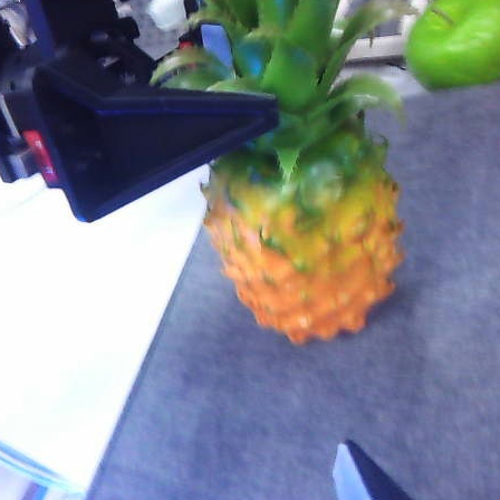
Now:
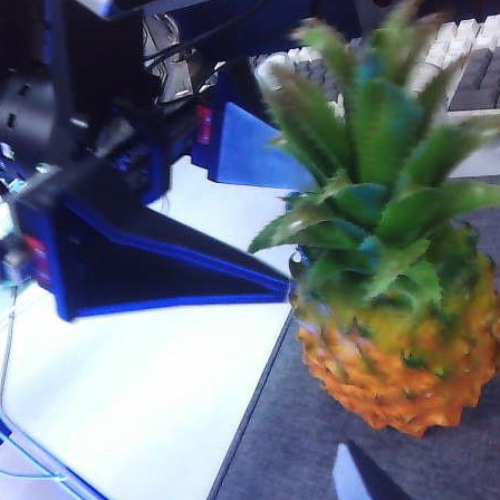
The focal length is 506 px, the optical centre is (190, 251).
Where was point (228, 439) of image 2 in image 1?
[132, 375]
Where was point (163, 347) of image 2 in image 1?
[66, 295]
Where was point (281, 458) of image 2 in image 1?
[181, 385]
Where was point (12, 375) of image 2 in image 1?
out of view
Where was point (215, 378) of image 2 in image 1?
[119, 320]
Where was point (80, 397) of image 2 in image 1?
out of view
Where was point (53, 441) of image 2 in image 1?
out of view
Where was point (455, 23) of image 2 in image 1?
out of view
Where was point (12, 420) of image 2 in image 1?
out of view
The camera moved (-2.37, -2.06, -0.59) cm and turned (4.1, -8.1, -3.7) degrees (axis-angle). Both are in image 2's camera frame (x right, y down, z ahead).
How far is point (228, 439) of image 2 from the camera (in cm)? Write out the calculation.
In image 1: (132, 375)
Lens distortion: small
With the camera's turn undone = (132, 375) rotated by (-4.1, 8.1, 3.7) degrees = (194, 411)
Shift in x = 194 - 228 = -34 px
Pixels from centre = 194 - 190 = 4 px
Depth = (focal length * move right - pixels from centre * move ahead) / shift = (506 * (-2.37) - 4 * (-0.59)) / (-34) = (-1199.22 - (-2.36)) / (-34) = -1196.86 / (-34) = 35.2 cm
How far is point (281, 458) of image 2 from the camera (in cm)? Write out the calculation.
In image 1: (181, 385)
Lens distortion: small
With the camera's turn undone = (181, 385) rotated by (-4.1, 8.1, 3.7) degrees = (243, 427)
Shift in x = 243 - 281 = -38 px
Pixels from centre = 243 - 190 = 53 px
Depth = (focal length * move right - pixels from centre * move ahead) / shift = (506 * (-2.37) - 53 * (-0.59)) / (-38) = (-1199.22 - (-31.27)) / (-38) = -1167.95 / (-38) = 30.7 cm
